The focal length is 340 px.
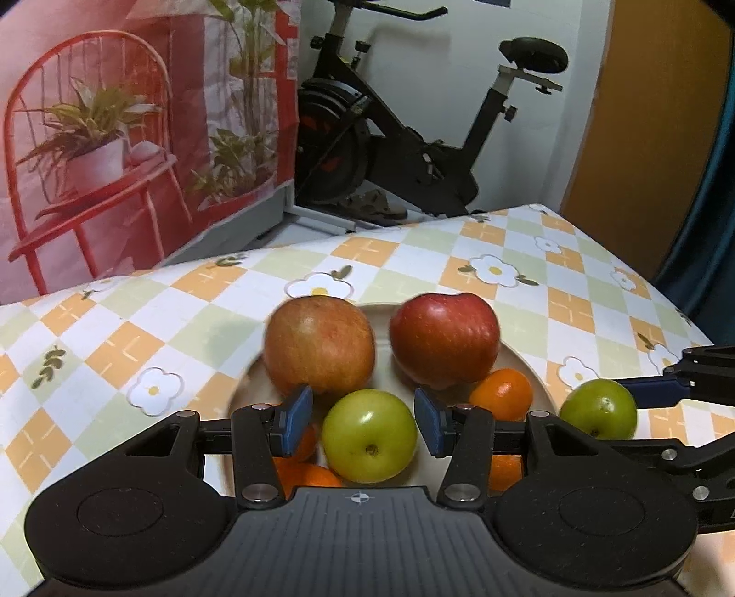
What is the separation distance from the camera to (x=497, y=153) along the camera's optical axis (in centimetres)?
115.8

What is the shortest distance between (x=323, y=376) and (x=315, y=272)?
15.9 centimetres

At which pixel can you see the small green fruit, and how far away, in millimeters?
(370, 436), 146 millimeters

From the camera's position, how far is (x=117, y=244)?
0.613 m

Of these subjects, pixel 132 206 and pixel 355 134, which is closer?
pixel 132 206

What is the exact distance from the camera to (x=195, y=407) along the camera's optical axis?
19.8 centimetres

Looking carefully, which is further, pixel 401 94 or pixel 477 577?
pixel 401 94

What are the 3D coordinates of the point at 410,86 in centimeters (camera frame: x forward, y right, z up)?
(112.5, 19.3, 86.9)

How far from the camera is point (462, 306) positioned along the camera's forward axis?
0.191 metres

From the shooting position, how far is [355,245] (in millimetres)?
354

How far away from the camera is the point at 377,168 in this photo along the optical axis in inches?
45.80

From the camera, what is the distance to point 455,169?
1.013 meters

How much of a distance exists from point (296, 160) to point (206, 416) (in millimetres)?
1205

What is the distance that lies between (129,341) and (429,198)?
3.526ft

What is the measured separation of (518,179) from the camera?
119.2 cm

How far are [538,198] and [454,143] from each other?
0.404 meters

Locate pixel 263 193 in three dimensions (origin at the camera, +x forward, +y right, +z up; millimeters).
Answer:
(1048, -317, 380)

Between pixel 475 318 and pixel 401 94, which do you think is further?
pixel 401 94
